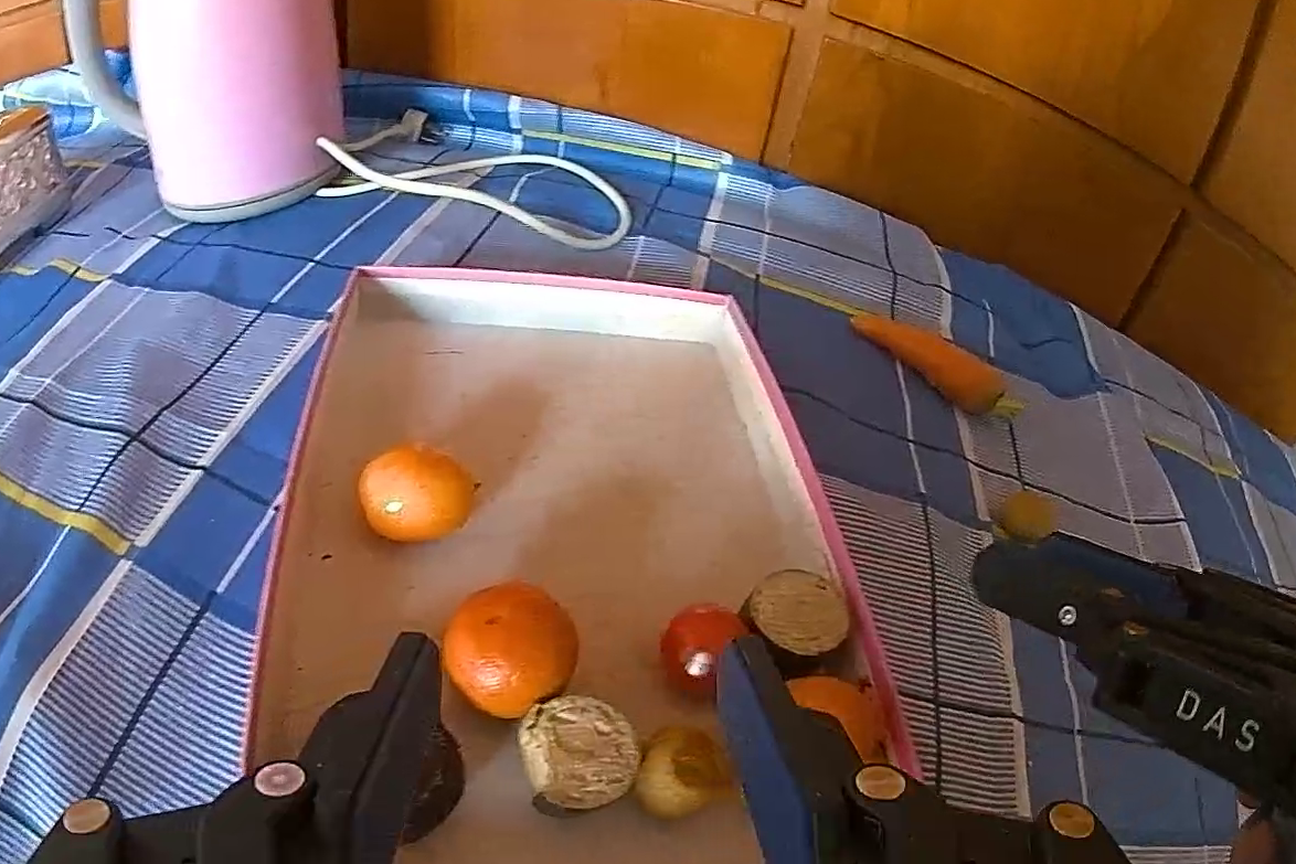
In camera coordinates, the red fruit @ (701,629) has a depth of 19.9 centimetres.
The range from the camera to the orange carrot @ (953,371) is 34.8 centimetres.
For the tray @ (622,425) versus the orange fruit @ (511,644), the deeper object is the tray.
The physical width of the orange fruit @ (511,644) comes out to 3.7 centimetres.
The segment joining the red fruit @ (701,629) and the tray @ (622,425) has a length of 11.5 centimetres.
